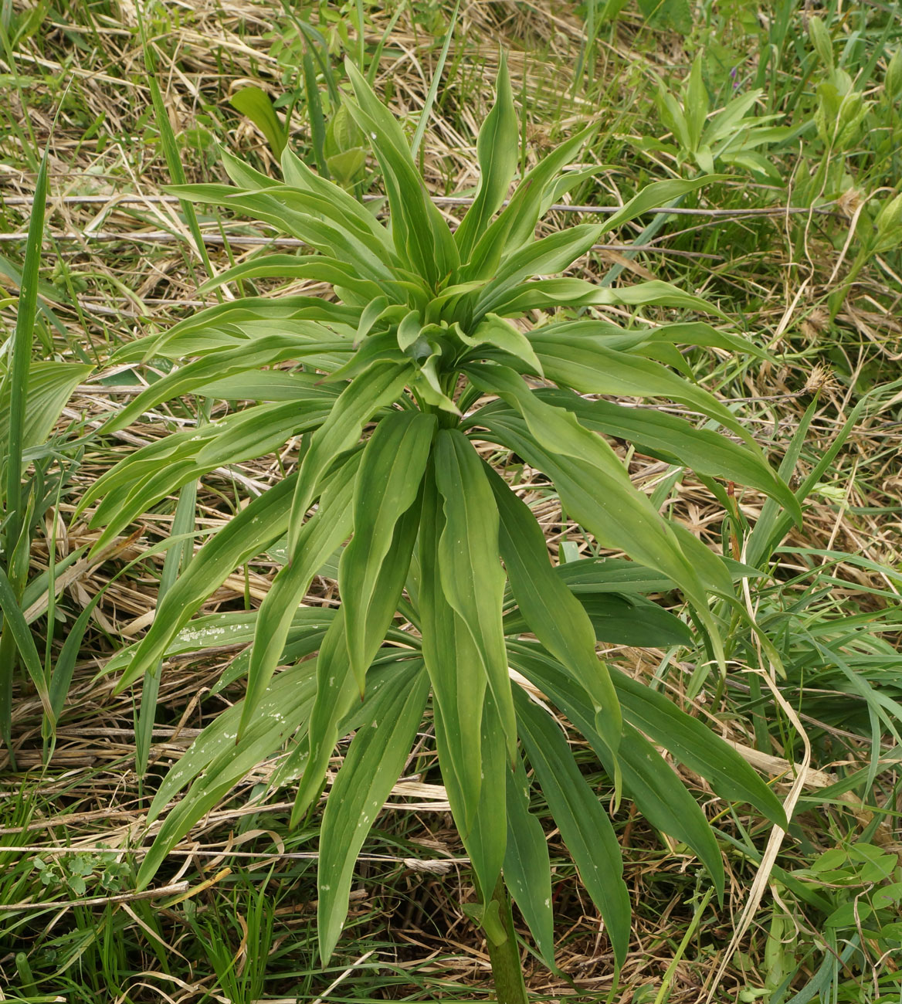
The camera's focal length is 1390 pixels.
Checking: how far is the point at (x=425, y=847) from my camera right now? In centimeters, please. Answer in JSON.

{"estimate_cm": 90.6}

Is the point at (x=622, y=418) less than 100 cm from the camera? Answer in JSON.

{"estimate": true}

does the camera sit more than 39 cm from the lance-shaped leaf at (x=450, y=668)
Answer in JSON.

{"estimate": true}

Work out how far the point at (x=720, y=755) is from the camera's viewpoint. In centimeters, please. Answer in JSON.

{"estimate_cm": 72.5}

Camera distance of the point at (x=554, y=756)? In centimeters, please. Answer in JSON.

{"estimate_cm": 75.0}

